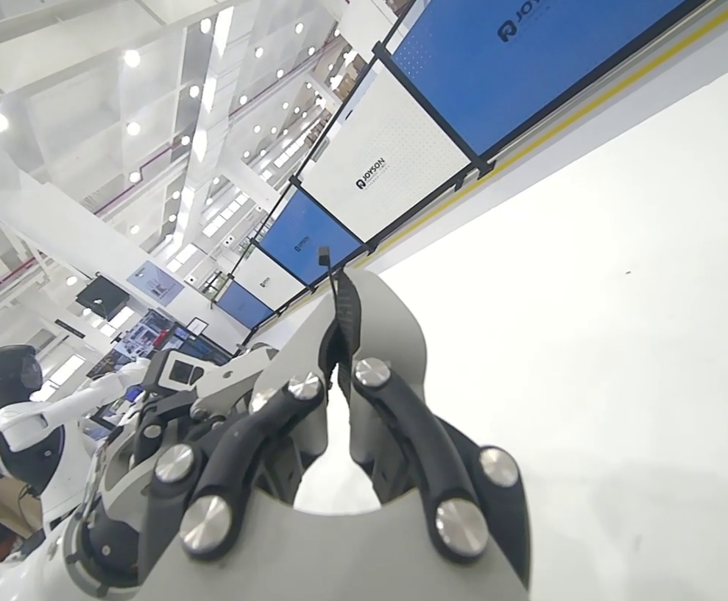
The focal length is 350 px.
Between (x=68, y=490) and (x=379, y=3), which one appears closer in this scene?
(x=68, y=490)

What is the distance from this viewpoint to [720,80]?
1.043ft

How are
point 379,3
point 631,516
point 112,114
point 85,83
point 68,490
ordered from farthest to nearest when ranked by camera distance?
point 379,3, point 112,114, point 85,83, point 68,490, point 631,516

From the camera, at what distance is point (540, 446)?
223 mm

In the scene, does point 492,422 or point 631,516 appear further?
point 492,422

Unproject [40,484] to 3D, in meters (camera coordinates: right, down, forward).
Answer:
(-1.349, 0.765, 1.299)

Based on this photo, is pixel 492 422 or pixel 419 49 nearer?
pixel 492 422

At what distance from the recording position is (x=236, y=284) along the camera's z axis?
4.737 meters

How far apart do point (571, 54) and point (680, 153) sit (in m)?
2.011

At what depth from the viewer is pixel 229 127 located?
21.682 ft

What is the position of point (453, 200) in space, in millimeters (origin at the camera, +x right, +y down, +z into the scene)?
(654, -727, 2425)

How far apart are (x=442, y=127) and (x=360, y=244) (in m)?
1.392

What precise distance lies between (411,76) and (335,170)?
980mm

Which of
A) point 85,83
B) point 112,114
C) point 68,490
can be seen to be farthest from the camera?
point 112,114

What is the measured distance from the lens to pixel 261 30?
656.8cm

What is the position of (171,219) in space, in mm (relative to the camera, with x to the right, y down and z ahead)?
(-4068, -1766, 6821)

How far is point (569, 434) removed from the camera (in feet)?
0.705

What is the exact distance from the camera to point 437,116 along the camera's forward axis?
222.4cm

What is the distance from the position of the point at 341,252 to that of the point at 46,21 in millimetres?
5064

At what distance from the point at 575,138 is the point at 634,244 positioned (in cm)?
176.3

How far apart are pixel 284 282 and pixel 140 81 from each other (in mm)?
4554

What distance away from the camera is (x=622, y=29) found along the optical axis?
161.0 centimetres

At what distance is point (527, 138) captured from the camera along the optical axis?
206.3 centimetres
